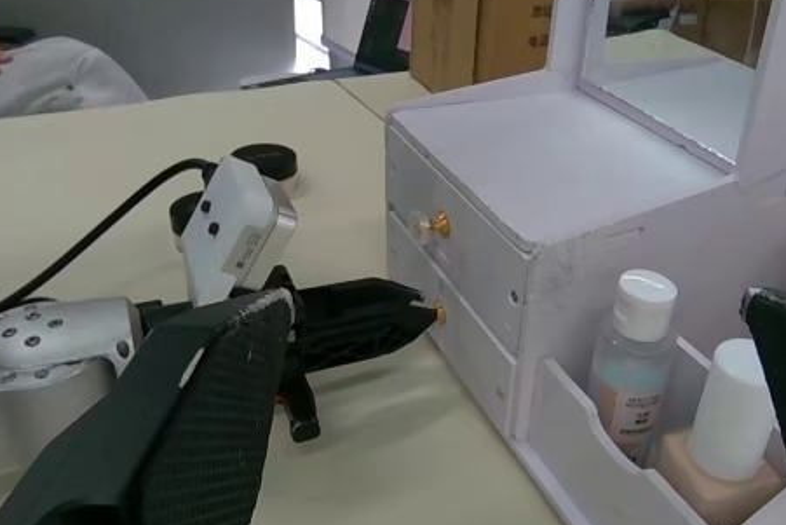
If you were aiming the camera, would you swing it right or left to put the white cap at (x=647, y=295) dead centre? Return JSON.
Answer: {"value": "right"}
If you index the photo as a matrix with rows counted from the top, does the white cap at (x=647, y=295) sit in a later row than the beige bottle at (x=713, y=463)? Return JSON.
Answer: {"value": "no"}
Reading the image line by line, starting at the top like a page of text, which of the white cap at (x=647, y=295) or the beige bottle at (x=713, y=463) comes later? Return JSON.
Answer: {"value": "the beige bottle"}
